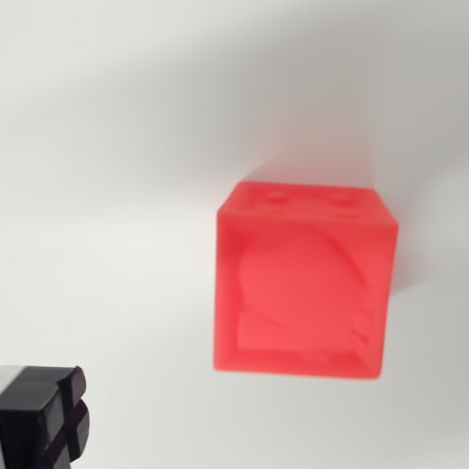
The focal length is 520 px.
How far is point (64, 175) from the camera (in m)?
0.203
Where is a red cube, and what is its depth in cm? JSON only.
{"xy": [307, 250], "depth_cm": 15.7}
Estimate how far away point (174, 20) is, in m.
0.186
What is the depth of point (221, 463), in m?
0.243
